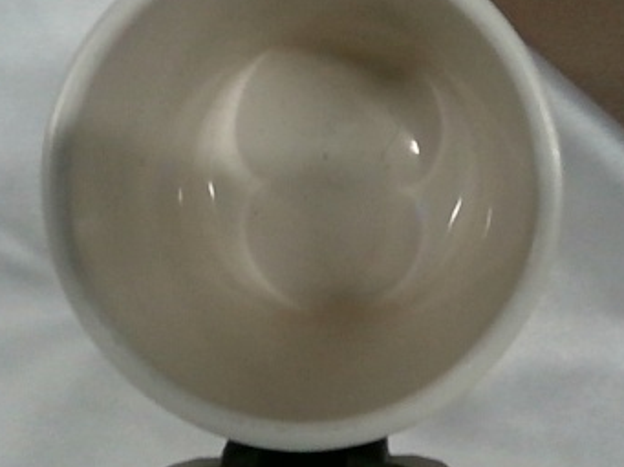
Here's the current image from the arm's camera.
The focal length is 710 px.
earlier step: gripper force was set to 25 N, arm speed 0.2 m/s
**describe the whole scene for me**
The camera looks straight into an off-white, glossy, round container that fills most of the view and looks empty. Behind it is a pale, slightly wrinkled cloth-like surface, with a brown patch in the top right corner. A black part, likely the gripper, pokes in at the bottom edge.

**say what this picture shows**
It's a close view into an empty off-white cup or bowl, with pale fabric behind it and something black at the bottom edge.

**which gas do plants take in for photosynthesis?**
Plants take in carbon dioxide.

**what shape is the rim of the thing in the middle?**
The rim is round, close to a circle.

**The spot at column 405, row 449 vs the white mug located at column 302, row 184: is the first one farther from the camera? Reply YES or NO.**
YES

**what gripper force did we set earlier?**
The gripper force was set to 25 N.

